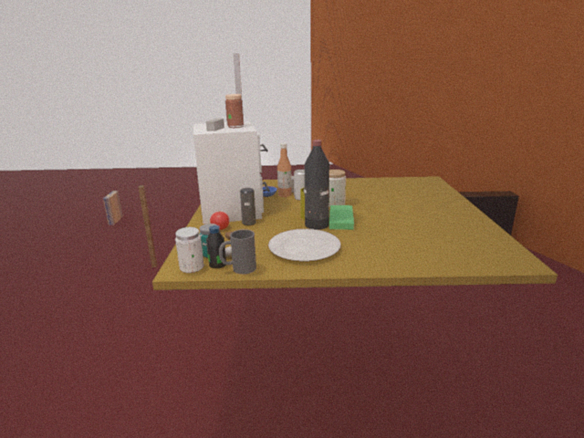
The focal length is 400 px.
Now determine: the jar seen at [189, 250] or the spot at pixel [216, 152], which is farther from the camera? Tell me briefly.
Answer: The spot at pixel [216, 152], by depth.
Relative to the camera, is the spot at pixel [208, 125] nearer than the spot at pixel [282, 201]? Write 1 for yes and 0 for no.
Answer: 1
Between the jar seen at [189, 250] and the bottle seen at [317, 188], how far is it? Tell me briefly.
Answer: Roughly 0.49 meters.
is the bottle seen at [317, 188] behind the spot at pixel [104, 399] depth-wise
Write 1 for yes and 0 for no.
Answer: 0
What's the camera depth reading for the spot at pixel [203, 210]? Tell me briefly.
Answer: Estimated at 1.49 meters.
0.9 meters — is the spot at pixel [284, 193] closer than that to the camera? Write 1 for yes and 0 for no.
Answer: 0
